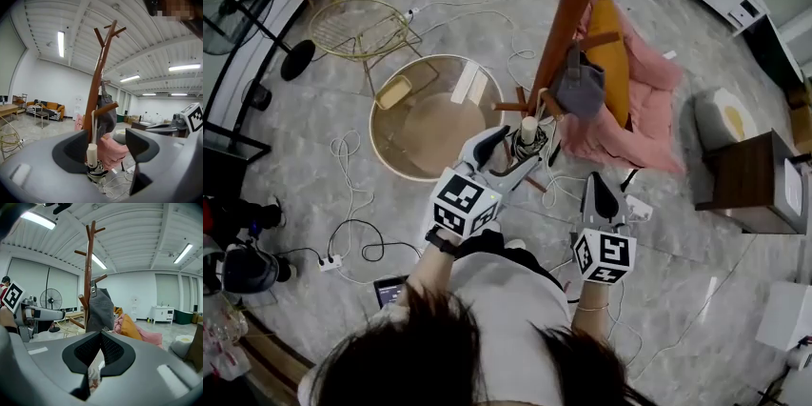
Operator: The stand at (97, 87) vs the point at (122, 65), which is nearer the lens?
Robot: stand at (97, 87)
Operator: Could you estimate how far the point at (117, 151) is from the camera (m)?
Robot: 0.43
Operator: In the actual world, the point at (113, 92) is how far from the handle at (92, 154) (m)?
Robot: 4.28
Operator: From the camera's point of view, is the handle at (92, 154) more than 0.1 m away?
Robot: Yes.
Operator: What's the as-the-crow-flies distance from the point at (122, 65) to the stand at (97, 87) (m)?
Robot: 2.38
